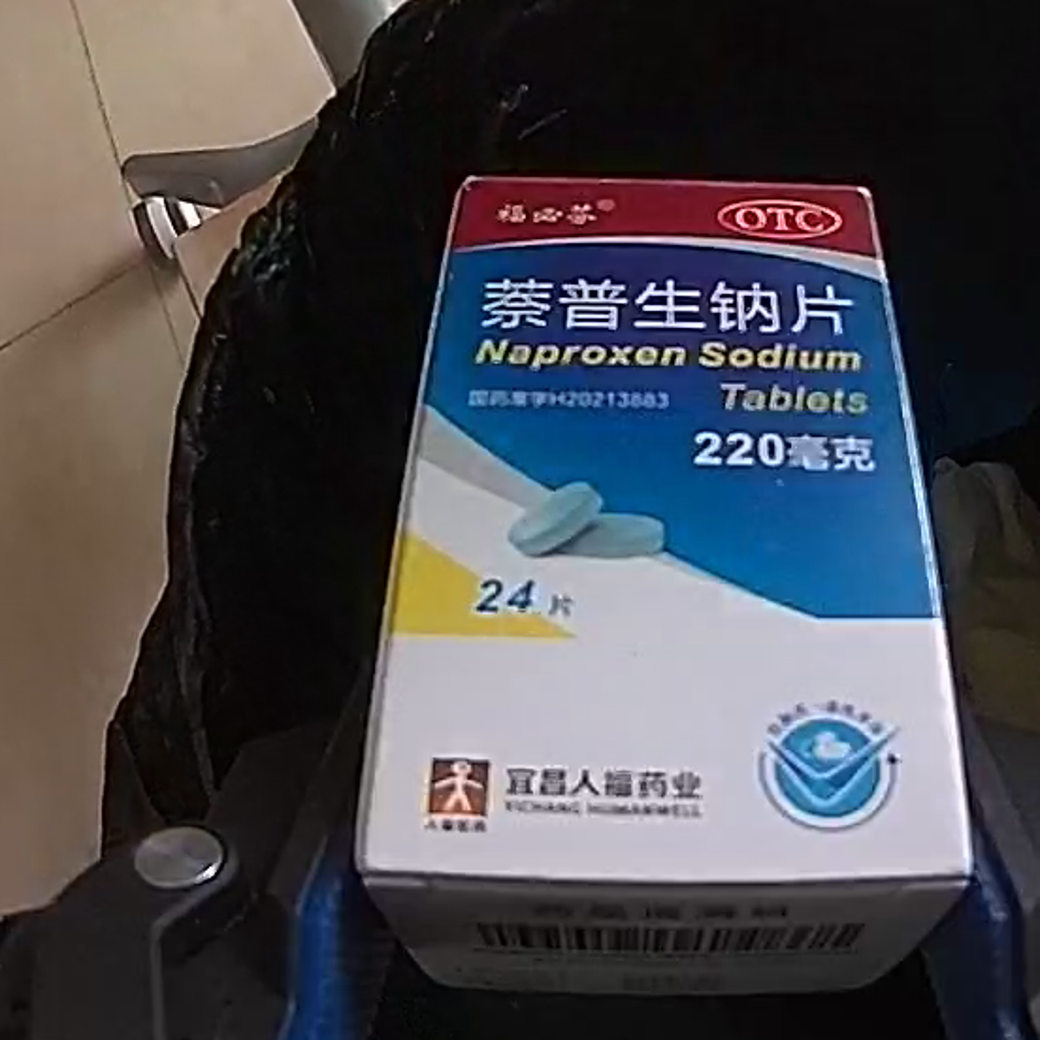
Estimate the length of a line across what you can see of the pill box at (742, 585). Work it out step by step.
Physical span: about 4.4 cm
Edge pixels: (390, 585), (937, 585)
Apparent span = 937 - 390 = 547 px
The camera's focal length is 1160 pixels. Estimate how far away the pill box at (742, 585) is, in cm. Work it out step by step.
Distance from the camera = focal length * physical span / apparent span = 1160 * 4.4 / 547 = 9.3 cm
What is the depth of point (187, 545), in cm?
12.7
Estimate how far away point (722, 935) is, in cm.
8.2
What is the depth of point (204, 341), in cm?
14.1
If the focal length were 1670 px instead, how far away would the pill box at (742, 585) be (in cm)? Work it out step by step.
Distance from the camera = focal length * physical span / apparent span = 1670 * 4.4 / 547 = 13.4 cm
